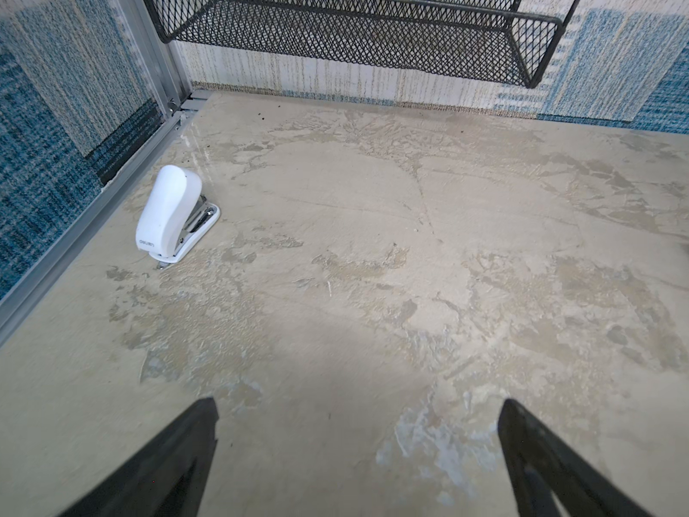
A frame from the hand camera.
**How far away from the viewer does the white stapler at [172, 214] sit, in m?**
~0.20 meters

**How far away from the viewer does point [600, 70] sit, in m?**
~0.33 meters

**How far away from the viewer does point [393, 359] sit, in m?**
~0.18 meters

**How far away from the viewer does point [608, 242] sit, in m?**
~0.23 meters

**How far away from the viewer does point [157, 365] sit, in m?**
~0.17 meters

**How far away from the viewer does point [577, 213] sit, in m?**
~0.25 meters

